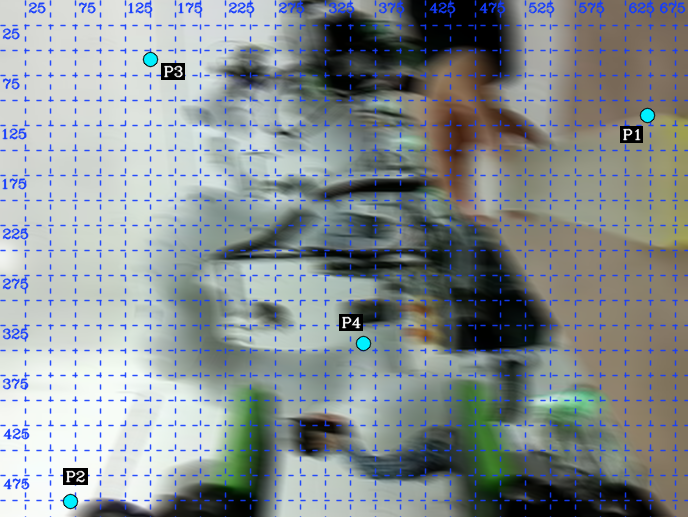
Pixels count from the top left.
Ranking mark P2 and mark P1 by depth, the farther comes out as mark P2.
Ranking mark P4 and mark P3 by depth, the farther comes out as mark P3.
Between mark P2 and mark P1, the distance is 3.07 m.
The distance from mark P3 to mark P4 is 3.51 m.
